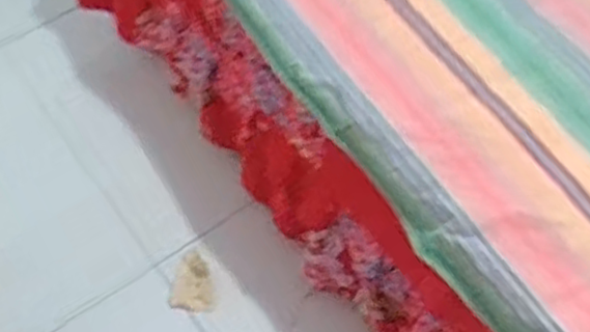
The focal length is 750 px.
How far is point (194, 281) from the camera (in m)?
1.292
